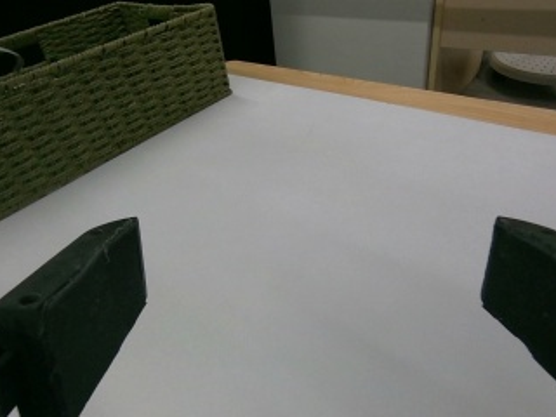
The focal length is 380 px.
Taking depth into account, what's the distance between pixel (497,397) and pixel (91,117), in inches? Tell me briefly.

roughly 17 inches

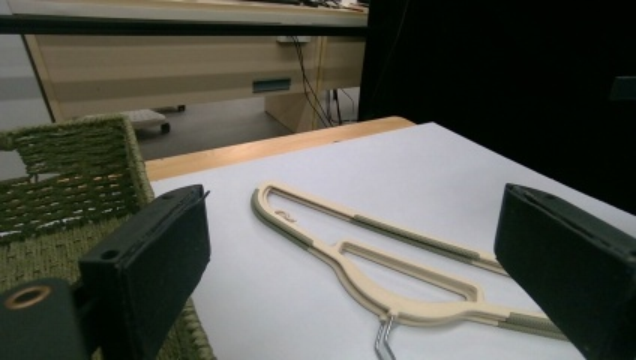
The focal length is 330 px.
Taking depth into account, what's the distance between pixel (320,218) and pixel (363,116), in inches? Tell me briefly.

roughly 54 inches

